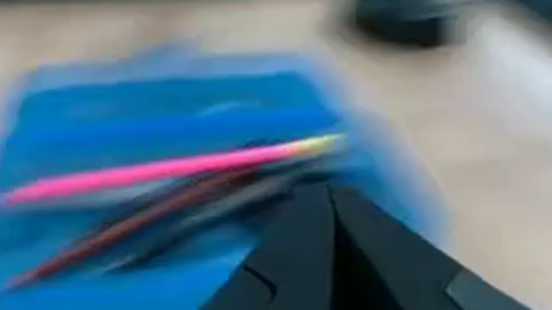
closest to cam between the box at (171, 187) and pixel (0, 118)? the box at (171, 187)
